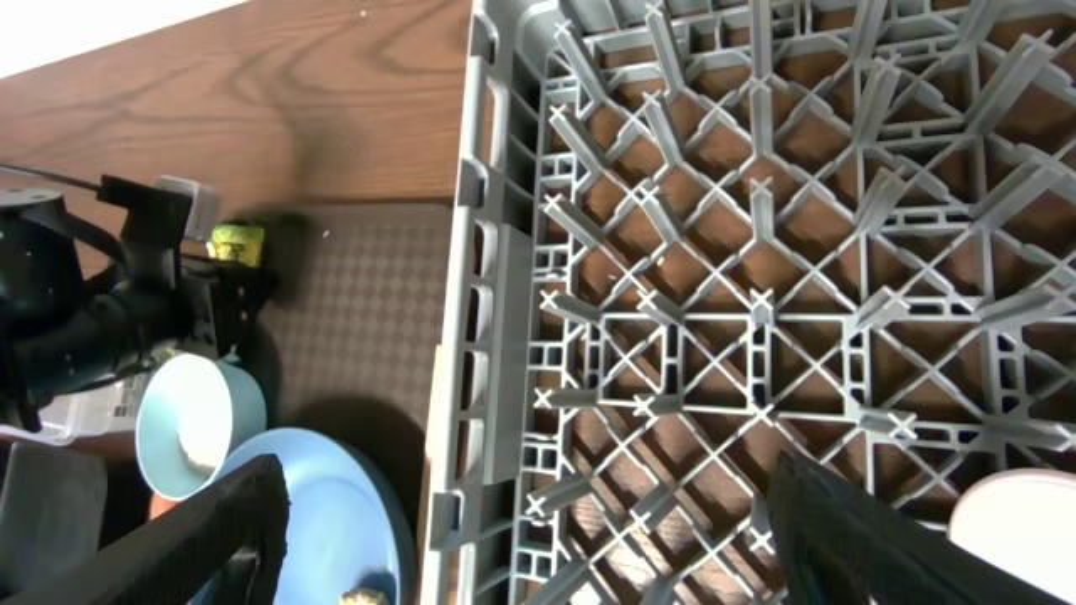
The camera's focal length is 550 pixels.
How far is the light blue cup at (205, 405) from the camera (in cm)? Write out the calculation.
Actual span ~ 12.5 cm
Endpoints: (140, 469), (241, 370)
Span in pixels = sqrt((241 - 140)**2 + (469 - 370)**2) = 141 px
Depth = focal length * actual span / span in pixels = 550 * 12.5 / 141 = 48.8 cm
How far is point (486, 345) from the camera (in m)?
0.33
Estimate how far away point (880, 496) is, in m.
0.29
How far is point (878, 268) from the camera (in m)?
0.30
